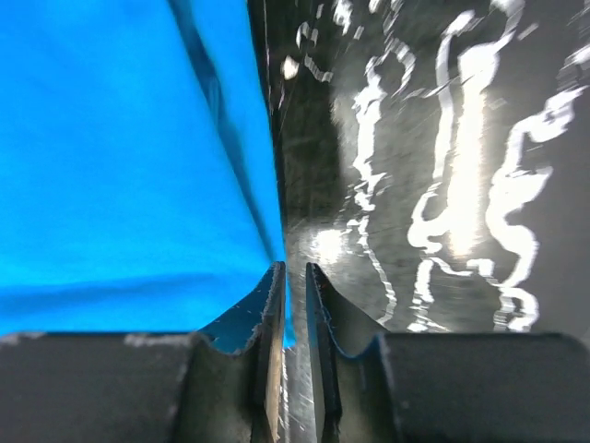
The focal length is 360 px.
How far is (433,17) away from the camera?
14.5cm

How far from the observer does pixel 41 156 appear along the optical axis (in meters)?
0.15

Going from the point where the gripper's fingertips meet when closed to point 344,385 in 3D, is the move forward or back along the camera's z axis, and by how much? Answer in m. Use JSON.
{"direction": "back", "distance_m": 0.098}

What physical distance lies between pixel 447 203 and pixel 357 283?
6.1 cm

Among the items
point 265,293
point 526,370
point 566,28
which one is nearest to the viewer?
point 526,370

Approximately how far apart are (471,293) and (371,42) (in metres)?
0.14

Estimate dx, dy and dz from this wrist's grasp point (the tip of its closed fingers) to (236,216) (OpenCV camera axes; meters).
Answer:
(-0.026, -0.023, 0.015)

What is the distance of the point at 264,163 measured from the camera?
0.512 feet

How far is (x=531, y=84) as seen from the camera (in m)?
0.16

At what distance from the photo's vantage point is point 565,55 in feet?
0.50

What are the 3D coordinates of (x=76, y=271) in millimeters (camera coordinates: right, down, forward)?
(-103, 21, 166)

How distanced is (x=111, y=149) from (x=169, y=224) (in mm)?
40

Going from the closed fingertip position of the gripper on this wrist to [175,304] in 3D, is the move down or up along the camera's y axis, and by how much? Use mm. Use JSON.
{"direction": "down", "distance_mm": 19}

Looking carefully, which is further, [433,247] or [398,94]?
[433,247]

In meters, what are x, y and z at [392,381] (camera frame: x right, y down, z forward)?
(0.008, 0.014, 0.032)

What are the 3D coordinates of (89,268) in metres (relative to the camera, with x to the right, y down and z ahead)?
(-0.097, 0.020, 0.166)

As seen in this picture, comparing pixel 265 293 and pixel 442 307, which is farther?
pixel 442 307

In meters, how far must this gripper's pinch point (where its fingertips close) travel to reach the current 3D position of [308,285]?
0.03

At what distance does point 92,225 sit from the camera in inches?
6.35

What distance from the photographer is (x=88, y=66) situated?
0.14 meters

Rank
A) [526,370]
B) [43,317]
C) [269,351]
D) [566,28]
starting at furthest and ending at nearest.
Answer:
[43,317]
[566,28]
[269,351]
[526,370]

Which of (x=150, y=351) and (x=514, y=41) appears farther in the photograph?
(x=514, y=41)

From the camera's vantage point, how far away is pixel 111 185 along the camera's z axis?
0.16 m

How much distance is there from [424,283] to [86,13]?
193mm

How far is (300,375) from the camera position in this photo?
0.706 feet

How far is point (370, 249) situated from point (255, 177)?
7.0 cm

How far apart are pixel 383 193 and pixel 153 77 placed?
0.368ft
